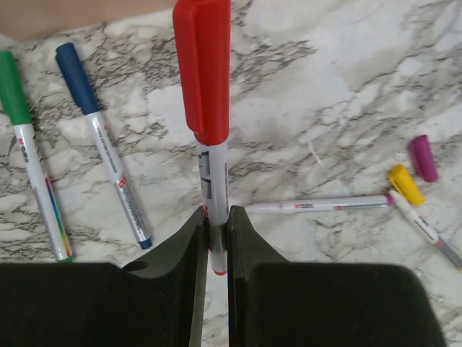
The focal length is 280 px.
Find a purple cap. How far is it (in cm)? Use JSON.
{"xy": [419, 146], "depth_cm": 23.0}
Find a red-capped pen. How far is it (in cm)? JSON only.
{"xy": [201, 21], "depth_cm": 5.8}
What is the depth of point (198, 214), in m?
0.129
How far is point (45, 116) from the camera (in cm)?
18.0
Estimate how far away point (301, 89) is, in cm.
20.9
